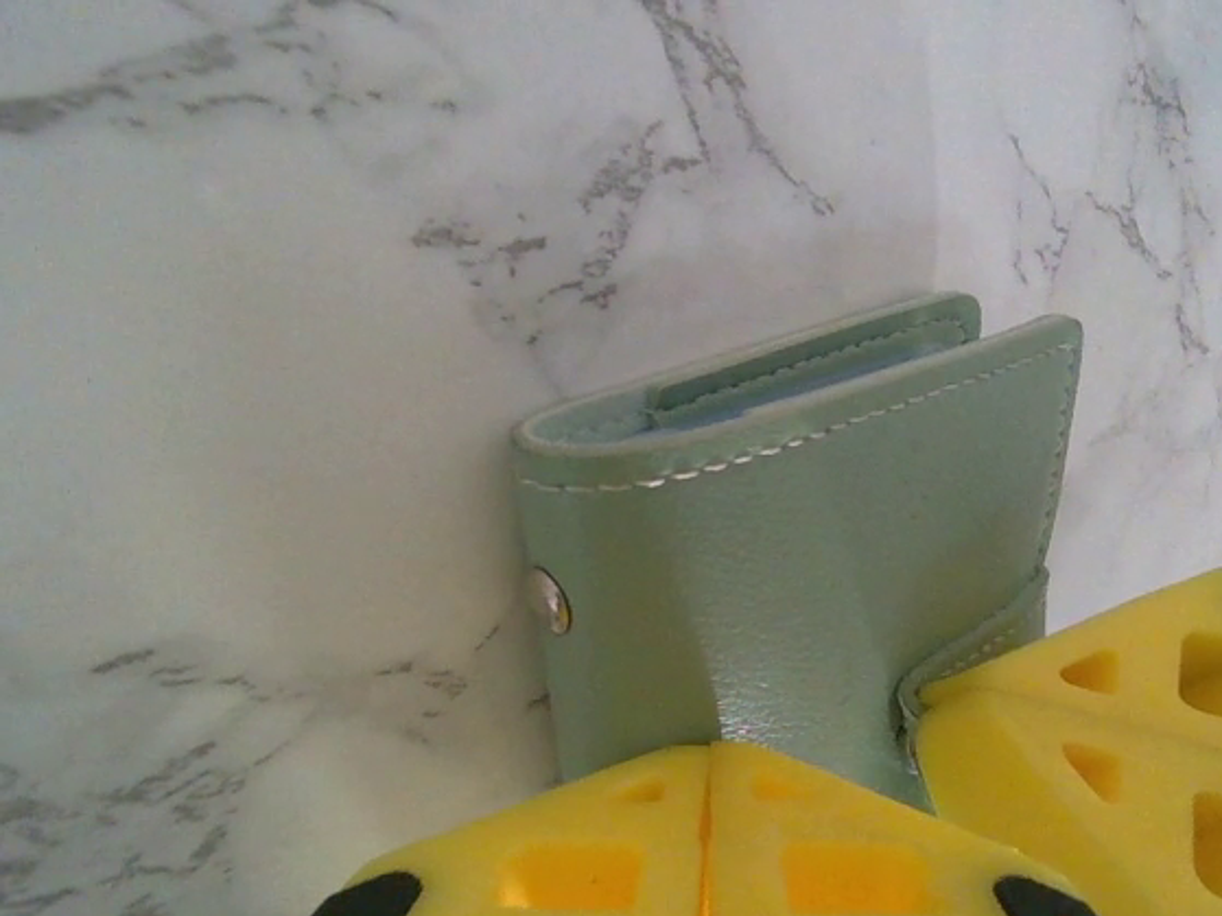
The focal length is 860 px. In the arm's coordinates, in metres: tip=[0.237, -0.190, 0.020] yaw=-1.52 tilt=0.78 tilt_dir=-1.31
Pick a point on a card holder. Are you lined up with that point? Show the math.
Card holder: pixel (809, 547)
Spot straight below the gripper: (631, 737)
Gap right in the picture: about 0.009 m
Gap up in the picture: about 0.028 m
Picture right, in the arm's axes = (cos(yaw), sin(yaw)) = (cos(-1.52), sin(-1.52)) = (0.051, -0.999)
Picture up, in the arm's axes = (-sin(yaw), cos(yaw)) = (0.999, 0.051)
Move = gap right * picture right + gap up * picture up = 0.009 * (0.051, -0.999) + 0.028 * (0.999, 0.051) = (0.028, -0.008) m
Goal = tip + move = (0.237, -0.190) + (0.028, -0.008) = (0.265, -0.198) m
Length of the move = sqrt(0.028^2 + (-0.008)^2) = 0.029 m
Lined up (within 0.02 m)? 0.029 >= 0.02, so no
